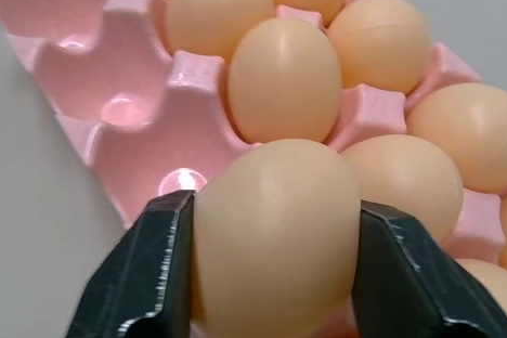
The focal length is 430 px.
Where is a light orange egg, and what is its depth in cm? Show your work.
Position in the image: (283, 95)
Opposite edges: (228, 81), (339, 79)
Size in the image = sqrt((339 - 228)^2 + (81 - 79)^2) = 111 px
Physical size ≈ 3.6 cm
Distance = focal length * physical size / size in the image = 430 * 3.6 / 111 = 13.9 cm
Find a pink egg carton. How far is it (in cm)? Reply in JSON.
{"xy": [139, 109], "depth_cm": 16.9}
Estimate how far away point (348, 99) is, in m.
0.150
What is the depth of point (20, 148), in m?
0.170
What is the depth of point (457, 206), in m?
0.124
